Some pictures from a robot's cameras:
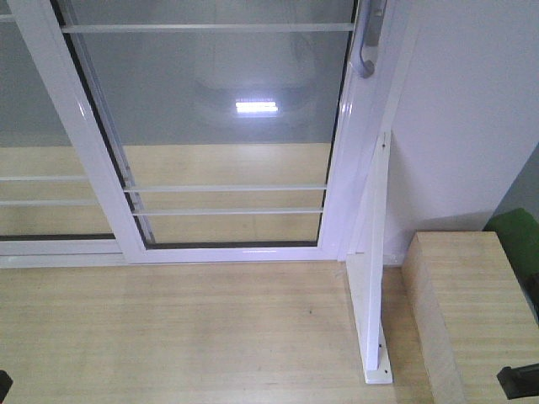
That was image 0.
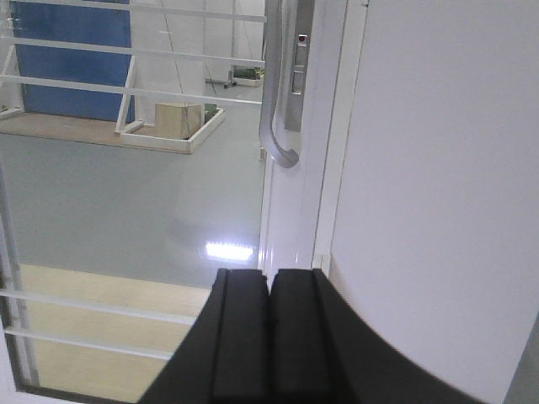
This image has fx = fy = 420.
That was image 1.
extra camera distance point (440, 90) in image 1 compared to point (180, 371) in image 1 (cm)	58.6
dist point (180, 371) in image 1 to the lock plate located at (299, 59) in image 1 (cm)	63.4
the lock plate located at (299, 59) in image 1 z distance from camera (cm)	65.9
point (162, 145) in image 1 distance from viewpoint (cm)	75.2
